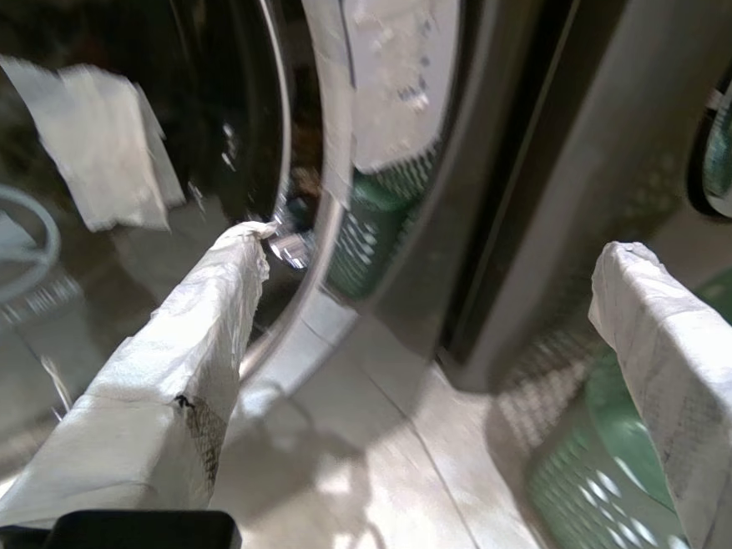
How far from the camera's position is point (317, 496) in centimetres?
66.3

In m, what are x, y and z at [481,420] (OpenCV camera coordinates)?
(0.153, 0.196, 0.720)

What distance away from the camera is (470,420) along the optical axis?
0.719 metres

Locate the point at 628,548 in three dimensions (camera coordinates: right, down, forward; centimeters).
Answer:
(21.1, 22.1, 42.6)

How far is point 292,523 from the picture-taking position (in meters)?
0.647

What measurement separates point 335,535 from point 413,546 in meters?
0.093

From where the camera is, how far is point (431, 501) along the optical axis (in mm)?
663

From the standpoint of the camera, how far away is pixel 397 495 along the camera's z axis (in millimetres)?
666

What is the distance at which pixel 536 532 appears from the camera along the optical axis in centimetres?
64.1

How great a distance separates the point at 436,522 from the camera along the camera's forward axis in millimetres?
650

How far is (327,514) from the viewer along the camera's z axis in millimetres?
652

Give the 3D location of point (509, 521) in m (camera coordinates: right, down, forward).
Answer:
(0.175, 0.301, 0.653)

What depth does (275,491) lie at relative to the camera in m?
0.621
